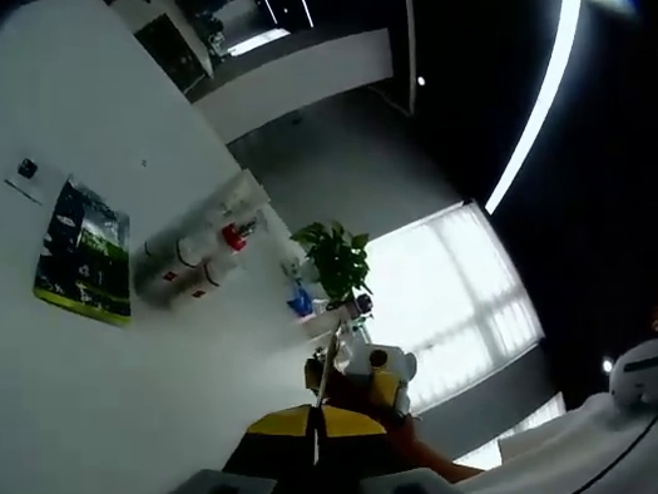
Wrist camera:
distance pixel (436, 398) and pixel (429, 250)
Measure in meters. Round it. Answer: ~1.4 meters.
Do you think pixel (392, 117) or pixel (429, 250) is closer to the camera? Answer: Pixel (429, 250).
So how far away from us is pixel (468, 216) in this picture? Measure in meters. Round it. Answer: ~2.6 meters.
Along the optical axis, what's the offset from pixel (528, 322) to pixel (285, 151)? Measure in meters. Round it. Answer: ~1.1 meters.
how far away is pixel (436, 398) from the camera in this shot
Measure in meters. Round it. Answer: ~2.0 meters.
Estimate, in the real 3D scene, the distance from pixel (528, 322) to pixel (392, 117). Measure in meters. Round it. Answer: ~2.9 meters.
